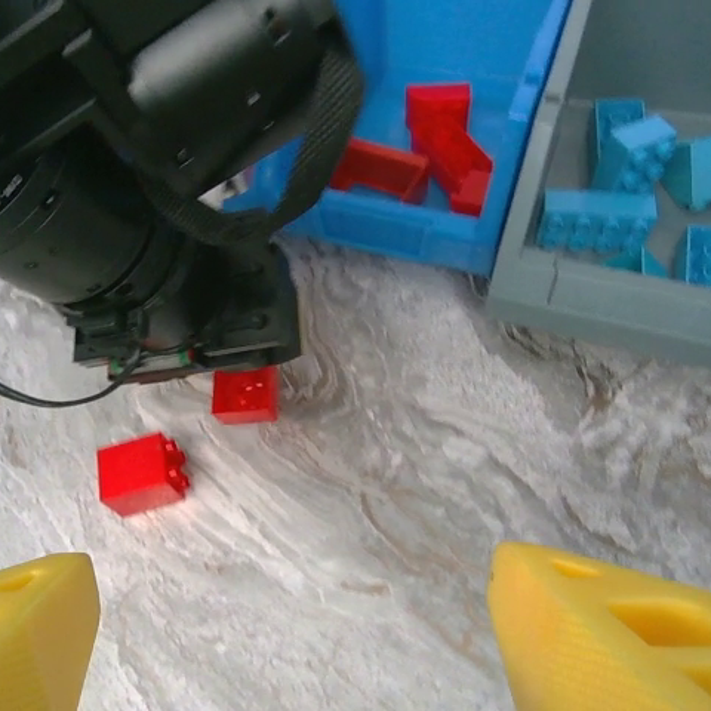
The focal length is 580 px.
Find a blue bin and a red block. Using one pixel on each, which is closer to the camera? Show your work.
Blue bin: pixel (495, 45), depth ≈ 45.2 cm
Red block: pixel (142, 477), depth ≈ 31.1 cm
Compare the depths: 31.1 < 45.2
Closer: red block
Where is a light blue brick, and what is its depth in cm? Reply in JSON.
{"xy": [636, 151], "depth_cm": 33.0}
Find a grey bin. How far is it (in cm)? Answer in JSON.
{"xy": [683, 55], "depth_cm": 39.2}
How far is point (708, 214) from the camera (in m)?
0.374
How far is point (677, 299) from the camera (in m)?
0.285
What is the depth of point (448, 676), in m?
0.267
